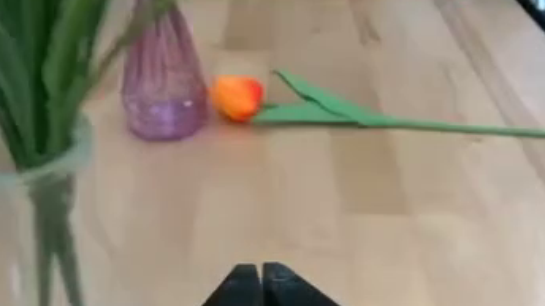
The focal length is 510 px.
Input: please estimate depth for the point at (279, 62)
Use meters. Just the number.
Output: 0.512
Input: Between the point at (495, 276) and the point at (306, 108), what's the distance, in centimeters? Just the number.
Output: 18.7
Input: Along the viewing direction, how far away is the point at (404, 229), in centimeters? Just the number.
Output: 34.2
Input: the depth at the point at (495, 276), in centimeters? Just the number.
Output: 31.5
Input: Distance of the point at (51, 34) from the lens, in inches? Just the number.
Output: 5.6
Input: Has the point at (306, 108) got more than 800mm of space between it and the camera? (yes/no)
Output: no
